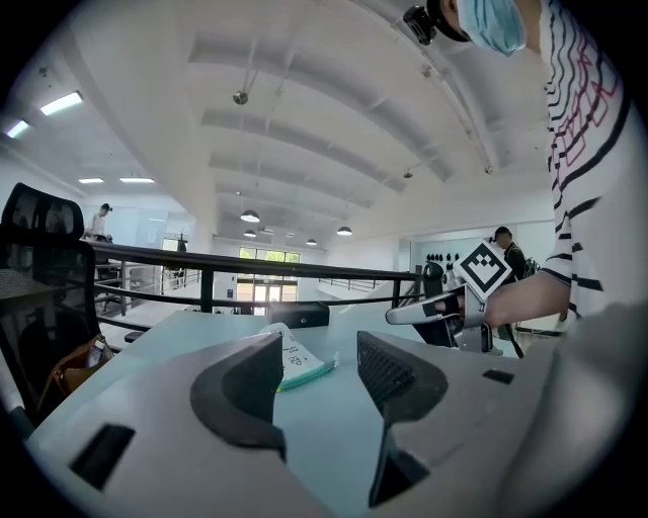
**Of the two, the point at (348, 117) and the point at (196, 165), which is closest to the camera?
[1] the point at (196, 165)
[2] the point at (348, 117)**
[2] the point at (348, 117)

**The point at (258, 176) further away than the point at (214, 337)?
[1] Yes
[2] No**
[1] Yes

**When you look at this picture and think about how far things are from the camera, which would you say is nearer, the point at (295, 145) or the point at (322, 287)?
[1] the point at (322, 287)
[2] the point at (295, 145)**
[2] the point at (295, 145)

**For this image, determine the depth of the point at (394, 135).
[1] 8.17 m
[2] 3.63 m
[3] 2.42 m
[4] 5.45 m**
[3] 2.42 m

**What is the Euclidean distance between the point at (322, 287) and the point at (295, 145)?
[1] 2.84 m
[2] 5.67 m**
[2] 5.67 m

